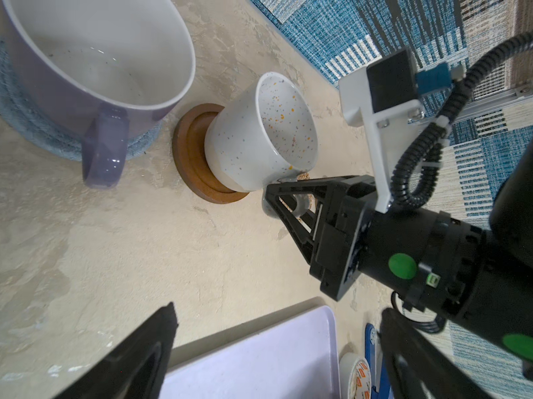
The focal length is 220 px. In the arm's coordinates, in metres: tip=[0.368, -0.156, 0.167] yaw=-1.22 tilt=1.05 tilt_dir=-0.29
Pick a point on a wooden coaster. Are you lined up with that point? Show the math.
Wooden coaster: pixel (188, 137)
Spot straight below the gripper: (147, 295)
Offset right in the image ≈ 0.011 m
Offset up in the image ≈ 0.141 m
Image right, in the arm's axes = (cos(yaw), sin(yaw)) = (cos(-1.22), sin(-1.22)) = (0.344, -0.939)
Image up, in the arm's axes = (-sin(yaw), cos(yaw)) = (0.939, 0.344)
Move = offset right × image right + offset up × image up = 0.011 × (0.344, -0.939) + 0.141 × (0.939, 0.344) = (0.136, 0.038) m
Goal = tip + move = (0.368, -0.156) + (0.136, 0.038) = (0.504, -0.118) m
Distance to move = √(0.136² + 0.038²) = 0.141 m
Lined up (within 0.02 m)? 0.141 ≥ 0.02, so no
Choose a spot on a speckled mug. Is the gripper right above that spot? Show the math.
Speckled mug: pixel (262, 144)
Spot straight below the gripper: (147, 295)
Offset right in the image ≈ 0.033 m
Offset up in the image ≈ 0.108 m
Image right, in the arm's axes = (cos(yaw), sin(yaw)) = (cos(-1.22), sin(-1.22)) = (0.344, -0.939)
Image up, in the arm's axes = (-sin(yaw), cos(yaw)) = (0.939, 0.344)
Move = offset right × image right + offset up × image up = 0.033 × (0.344, -0.939) + 0.108 × (0.939, 0.344) = (0.113, 0.006) m
Goal = tip + move = (0.368, -0.156) + (0.113, 0.006) = (0.481, -0.150) m
Distance to move = √(0.113² + 0.006²) = 0.113 m
Lined up (within 0.02 m)? 0.113 ≥ 0.02, so no
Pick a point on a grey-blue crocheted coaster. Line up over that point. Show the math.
Grey-blue crocheted coaster: pixel (17, 110)
Spot straight below the gripper: (147, 295)
Offset right in the image ≈ -0.101 m
Offset up in the image ≈ 0.116 m
Image right, in the arm's axes = (cos(yaw), sin(yaw)) = (cos(-1.22), sin(-1.22)) = (0.344, -0.939)
Image up, in the arm's axes = (-sin(yaw), cos(yaw)) = (0.939, 0.344)
Move = offset right × image right + offset up × image up = -0.101 × (0.344, -0.939) + 0.116 × (0.939, 0.344) = (0.074, 0.135) m
Goal = tip + move = (0.368, -0.156) + (0.074, 0.135) = (0.442, -0.021) m
Distance to move = √(0.074² + 0.135²) = 0.154 m
Lined up to begin with (within 0.02 m)? 0.154 ≥ 0.02, so no
